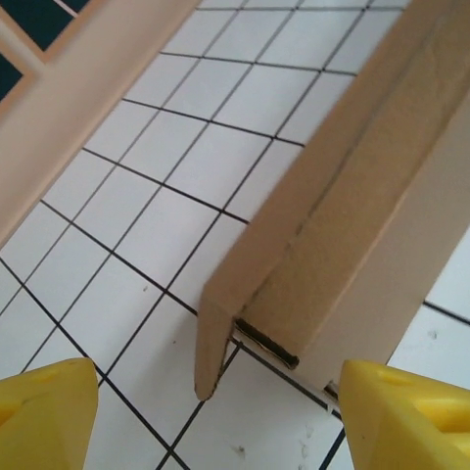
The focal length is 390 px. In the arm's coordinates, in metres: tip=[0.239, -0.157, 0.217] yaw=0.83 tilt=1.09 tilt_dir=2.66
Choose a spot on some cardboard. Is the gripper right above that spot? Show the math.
Cardboard: pixel (325, 279)
Going straight down, the gripper lands at: (355, 446)
Error right in the picture ~ 0.020 m, after correcting for the viewing angle (in raw pixels, the point is left of the landing spot)
Error up in the picture ~ 0.046 m
Picture right, in the arm's axes = (cos(yaw), sin(yaw)) = (cos(0.83), sin(0.83)) = (0.675, 0.738)
Picture up, in the arm's axes = (-sin(yaw), cos(yaw)) = (-0.738, 0.675)
Move = error right * picture right + error up * picture up = 0.020 * (0.675, 0.738) + 0.046 * (-0.738, 0.675) = (-0.020, 0.046) m
Target = tip + move = (0.239, -0.157) + (-0.020, 0.046) = (0.219, -0.111) m
Distance to move = sqrt((-0.020)**2 + 0.046**2) = 0.050 m
Lined up (within 0.02 m)? 0.050 >= 0.02, so no
